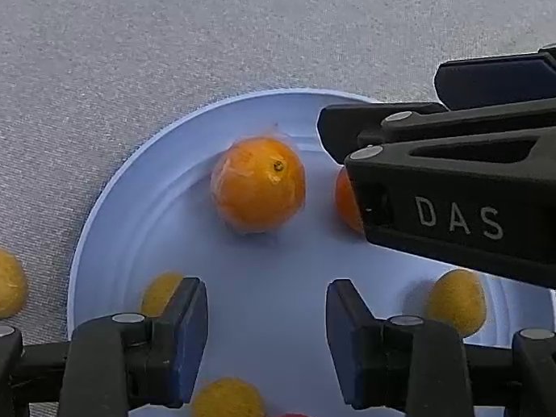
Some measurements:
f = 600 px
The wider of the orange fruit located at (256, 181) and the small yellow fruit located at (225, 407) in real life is the orange fruit.
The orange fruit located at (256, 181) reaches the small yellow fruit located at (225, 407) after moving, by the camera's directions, 0.01 m left, 0.08 m down and 0.03 m back.
